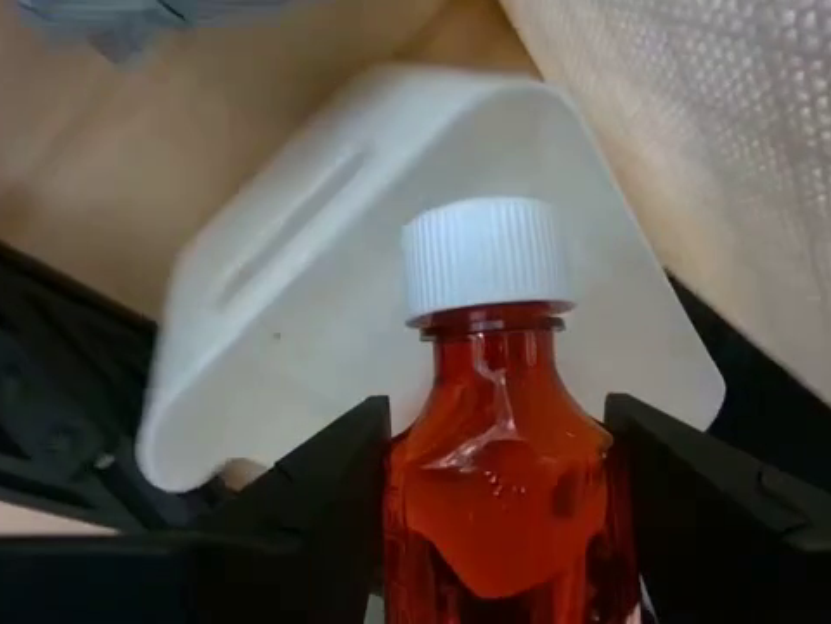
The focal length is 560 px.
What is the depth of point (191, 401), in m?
0.132
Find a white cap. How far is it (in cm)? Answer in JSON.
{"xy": [483, 257], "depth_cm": 8.6}
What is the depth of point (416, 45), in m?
0.190
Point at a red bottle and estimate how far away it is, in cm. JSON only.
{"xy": [497, 468], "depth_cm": 8.0}
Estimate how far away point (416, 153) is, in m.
0.119
